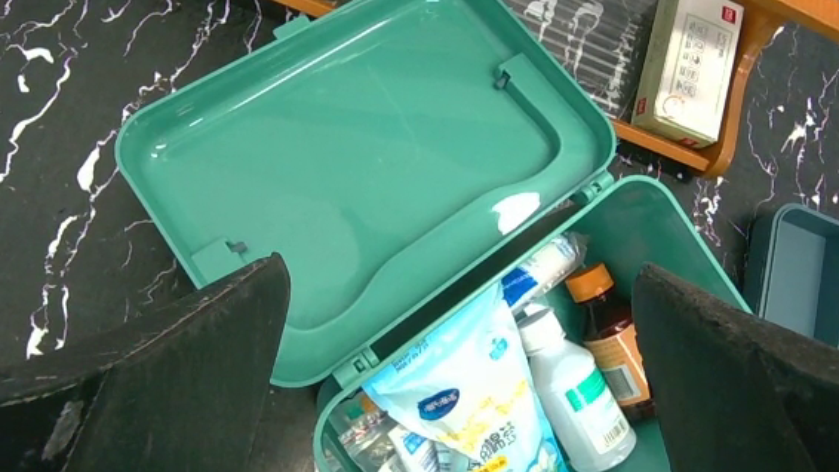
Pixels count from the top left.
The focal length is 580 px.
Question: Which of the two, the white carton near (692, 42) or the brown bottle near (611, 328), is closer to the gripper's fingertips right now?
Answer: The brown bottle.

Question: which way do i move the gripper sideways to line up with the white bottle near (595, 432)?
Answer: Right.

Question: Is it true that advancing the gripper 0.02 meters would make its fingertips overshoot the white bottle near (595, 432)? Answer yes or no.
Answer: No.

